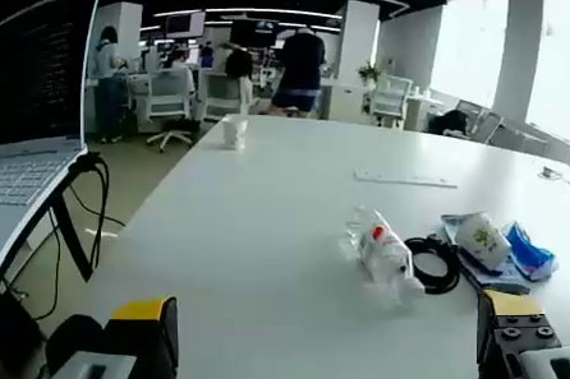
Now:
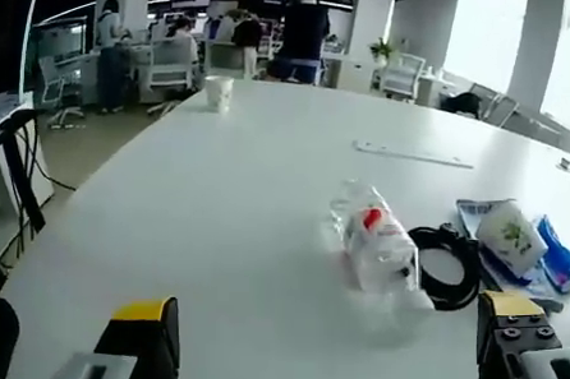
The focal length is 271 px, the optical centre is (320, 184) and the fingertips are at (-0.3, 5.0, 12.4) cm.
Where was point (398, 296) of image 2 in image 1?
[399, 286]
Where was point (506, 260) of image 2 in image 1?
[479, 258]
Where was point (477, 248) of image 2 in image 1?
[456, 250]
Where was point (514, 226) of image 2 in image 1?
[482, 231]
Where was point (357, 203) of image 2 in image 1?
[366, 224]
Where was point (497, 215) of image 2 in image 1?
[469, 224]
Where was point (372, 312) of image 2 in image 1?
[381, 297]
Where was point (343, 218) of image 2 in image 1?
[357, 234]
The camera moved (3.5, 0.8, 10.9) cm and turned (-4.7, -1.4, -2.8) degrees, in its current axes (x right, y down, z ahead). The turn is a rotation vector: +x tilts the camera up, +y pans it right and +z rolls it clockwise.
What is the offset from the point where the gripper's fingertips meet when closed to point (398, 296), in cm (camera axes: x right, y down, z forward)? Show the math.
Same point in image 1: (399, 286)
Lens distortion: significant, but it mostly cancels in the depth
Without the rotation = (399, 286) rotated by (4.7, 1.4, 2.8) degrees = (400, 266)
Parallax in y = 266 − 296 = -30 px
Pixels from centre = 266 − 184 = 82 px
Depth = (focal length × move down − pixels from centre × move ahead) / parallax = (271 × 0.8 − 82 × 10.9) / (-30) = (216.8 − 893.8) / (-30) = -677 / (-30) = 22.6 cm
Right of the camera ≈ 7.2 cm
Down from the camera ≈ 10.2 cm
From the fingertips = (right, down, depth) − fingertips = (7.2, 10.2, 22.6) − (-0.3, 5.0, 12.4) = (7.5, 5.2, 10.2) cm
Would the fingertips close on that exact spot? no
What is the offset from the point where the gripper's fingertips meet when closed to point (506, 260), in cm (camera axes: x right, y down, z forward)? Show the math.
Same point in image 1: (479, 258)
Lens distortion: too large to triangulate
Depth ≈ 25.3 cm
Right of the camera ≈ 21.9 cm
Down from the camera ≈ 8.9 cm
From the fingertips = (right, down, depth) − fingertips = (21.9, 8.9, 25.3) − (-0.3, 5.0, 12.4) = (22.2, 3.9, 12.9) cm
Would the fingertips close on that exact spot? no
